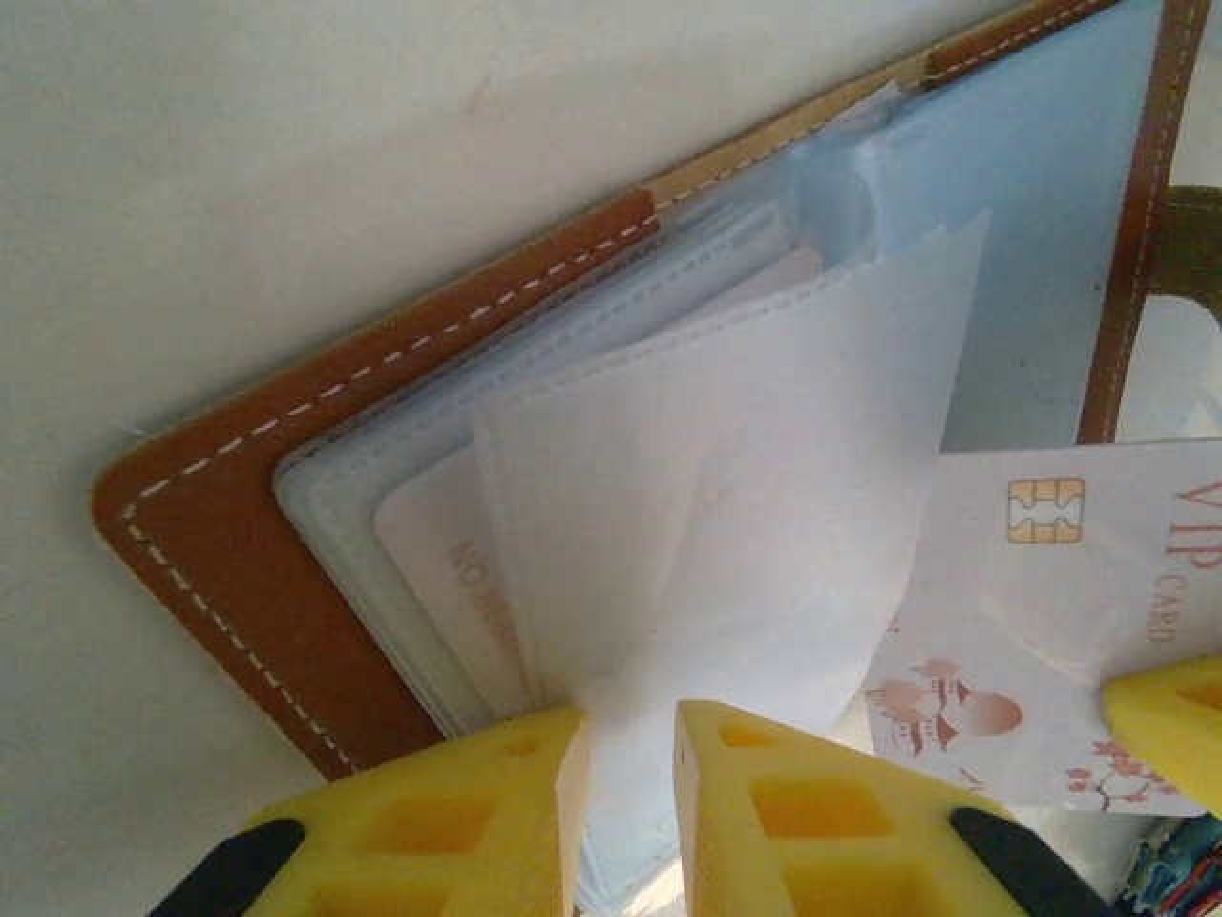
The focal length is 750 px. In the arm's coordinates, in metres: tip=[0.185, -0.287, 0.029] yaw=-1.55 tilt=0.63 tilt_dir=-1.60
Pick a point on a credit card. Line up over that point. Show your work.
Credit card: pixel (1041, 612)
Spot straight below the gripper: (609, 721)
Offset right in the picture ≈ 0.063 m
Offset up in the picture ≈ 0.001 m
Picture right, in the arm's axes = (cos(yaw), sin(yaw)) = (cos(-1.55), sin(-1.55)) = (0.021, -1.000)
Picture up, in the arm's axes = (-sin(yaw), cos(yaw)) = (1.000, 0.021)
Move = offset right × picture right + offset up × picture up = 0.063 × (0.021, -1.000) + 0.001 × (1.000, 0.021) = (0.002, -0.063) m
New position = tip + move = (0.185, -0.287) + (0.002, -0.063) = (0.187, -0.350) m
Length of the move = √(0.002² + (-0.063)²) = 0.063 m
Lined up before the move (within 0.02 m)? 0.063 ≥ 0.02, so no
